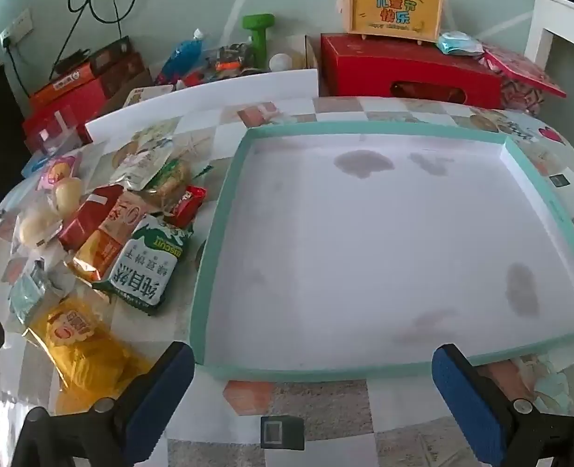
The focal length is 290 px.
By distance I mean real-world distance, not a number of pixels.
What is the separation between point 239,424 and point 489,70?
2.234ft

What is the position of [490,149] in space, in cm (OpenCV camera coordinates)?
(22.7, -10.3, 25.8)

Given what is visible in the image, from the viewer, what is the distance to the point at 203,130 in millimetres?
340

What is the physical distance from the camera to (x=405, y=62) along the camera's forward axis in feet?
1.303

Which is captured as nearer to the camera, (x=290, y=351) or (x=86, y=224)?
(x=290, y=351)

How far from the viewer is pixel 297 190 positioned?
0.823ft

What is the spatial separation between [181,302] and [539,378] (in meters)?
0.260

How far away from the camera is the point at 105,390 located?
13.2 cm

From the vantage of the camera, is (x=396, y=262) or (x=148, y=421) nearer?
(x=148, y=421)

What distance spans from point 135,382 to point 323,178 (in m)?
0.224

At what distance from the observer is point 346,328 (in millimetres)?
167

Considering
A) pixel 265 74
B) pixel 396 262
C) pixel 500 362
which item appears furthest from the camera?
pixel 265 74

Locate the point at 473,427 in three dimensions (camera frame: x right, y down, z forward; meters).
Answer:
(0.055, 0.057, 0.058)

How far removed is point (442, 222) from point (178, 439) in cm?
24.8

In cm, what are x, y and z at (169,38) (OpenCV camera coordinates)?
(-30.4, -49.5, 55.9)

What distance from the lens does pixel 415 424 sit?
0.124 m

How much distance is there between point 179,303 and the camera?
19.4 cm

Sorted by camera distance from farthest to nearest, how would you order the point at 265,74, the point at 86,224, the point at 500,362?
the point at 265,74, the point at 86,224, the point at 500,362

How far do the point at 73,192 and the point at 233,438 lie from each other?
318 mm

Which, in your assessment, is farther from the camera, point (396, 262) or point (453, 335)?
point (396, 262)

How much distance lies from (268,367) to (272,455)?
5.4 centimetres

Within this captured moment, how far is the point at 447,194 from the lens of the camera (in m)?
0.230

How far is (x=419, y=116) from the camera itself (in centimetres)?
32.4
